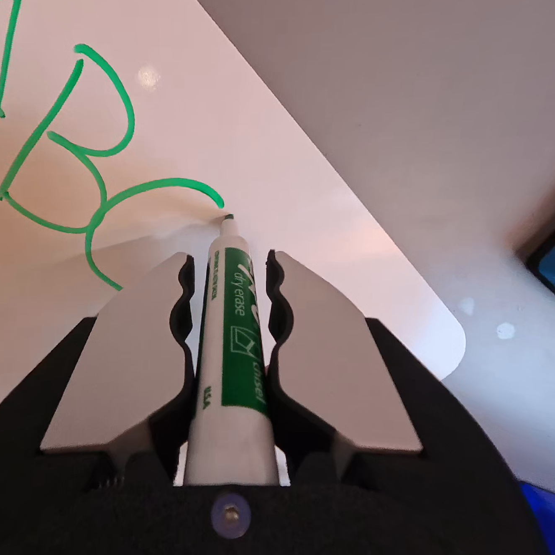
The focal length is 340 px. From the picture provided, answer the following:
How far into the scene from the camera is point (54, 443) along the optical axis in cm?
5.7

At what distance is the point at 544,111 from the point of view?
168 mm

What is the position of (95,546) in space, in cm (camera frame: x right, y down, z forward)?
(-2.6, 3.7, 4.3)

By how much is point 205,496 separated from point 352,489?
0.075 feet

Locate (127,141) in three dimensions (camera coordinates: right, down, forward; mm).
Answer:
(-68, -59, 140)

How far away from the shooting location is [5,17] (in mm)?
119

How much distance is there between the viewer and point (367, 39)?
0.483 ft

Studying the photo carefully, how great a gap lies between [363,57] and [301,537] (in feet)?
0.544

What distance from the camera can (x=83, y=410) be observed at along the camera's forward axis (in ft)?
0.207

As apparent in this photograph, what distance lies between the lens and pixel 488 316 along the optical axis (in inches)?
7.63

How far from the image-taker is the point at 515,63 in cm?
16.0

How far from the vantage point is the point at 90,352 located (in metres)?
0.076

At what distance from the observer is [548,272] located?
17.7 cm

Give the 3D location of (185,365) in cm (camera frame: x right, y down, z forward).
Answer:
(-2.3, 2.1, 7.6)
